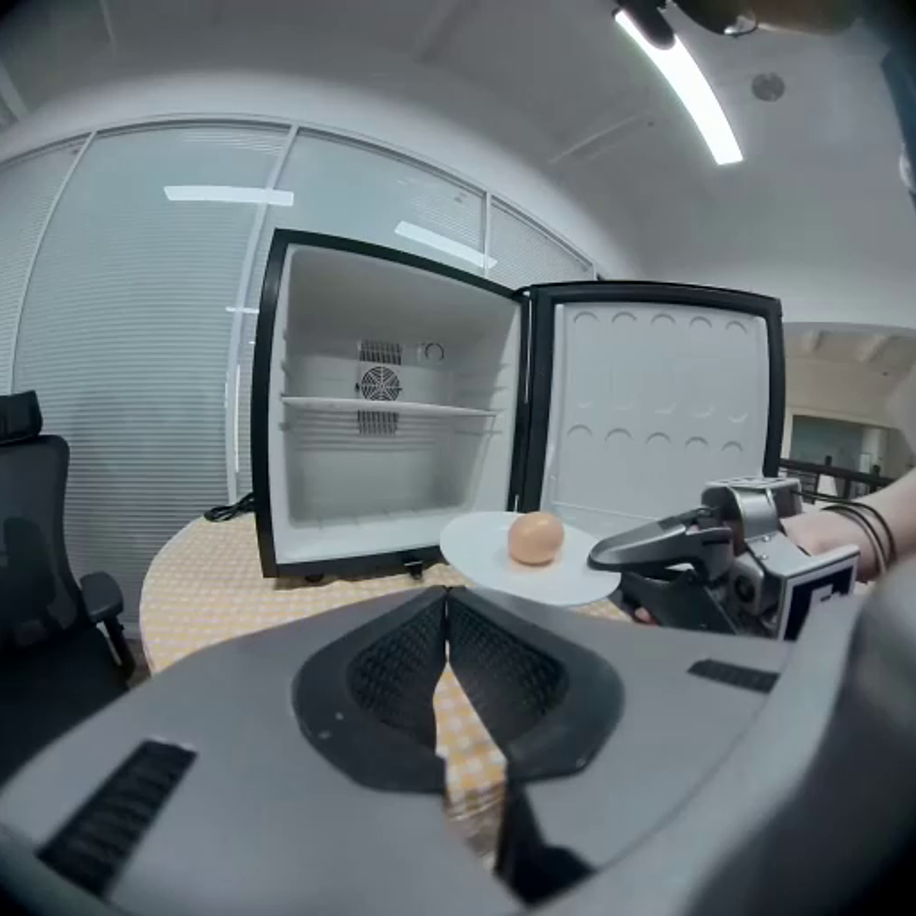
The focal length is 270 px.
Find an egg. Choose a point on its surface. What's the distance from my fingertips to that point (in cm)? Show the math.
Where the fingertips would meet: pixel (453, 580), depth: about 11.0 cm
Egg: pixel (534, 535), depth: about 21.0 cm
Ahead = object depth - fingertip depth = 21.0 - 11.0 = 10.0 cm
Right of the fingertips: about 7.3 cm
Down from the fingertips: about 1.2 cm
Total distance = sqrt(ahead^2 + right^2 + down^2) = sqrt(10.0^2 + 7.3^2 + 1.2^2) = 12.4 cm
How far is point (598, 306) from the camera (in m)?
0.353
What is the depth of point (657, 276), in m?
2.084
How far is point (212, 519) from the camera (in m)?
0.497
